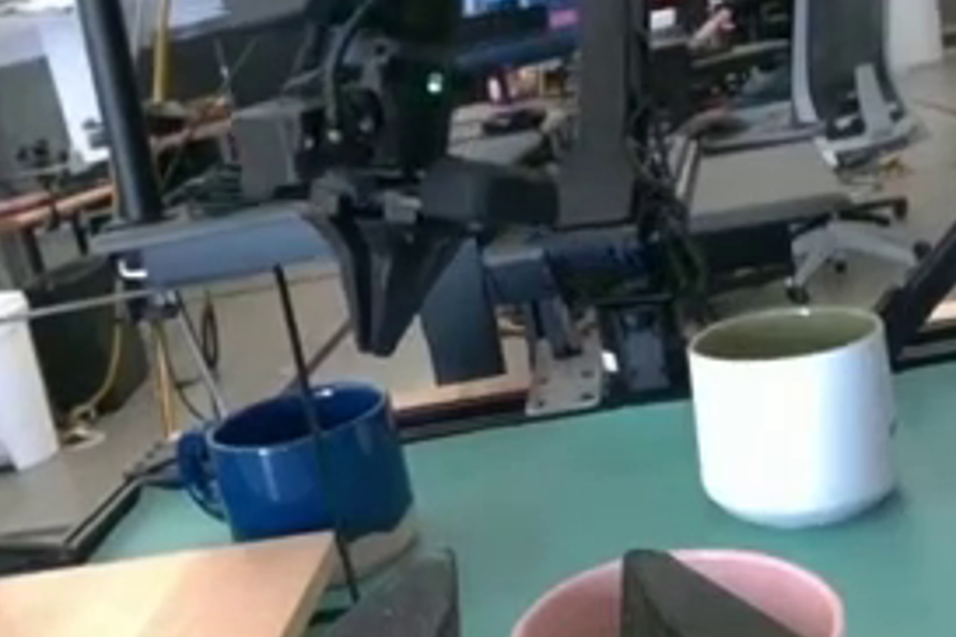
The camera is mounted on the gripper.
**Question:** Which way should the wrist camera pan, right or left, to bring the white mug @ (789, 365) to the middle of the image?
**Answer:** Right

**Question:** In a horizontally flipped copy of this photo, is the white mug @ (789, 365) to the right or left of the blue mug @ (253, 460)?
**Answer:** Left

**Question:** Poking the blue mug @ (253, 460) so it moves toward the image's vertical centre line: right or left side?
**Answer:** Left

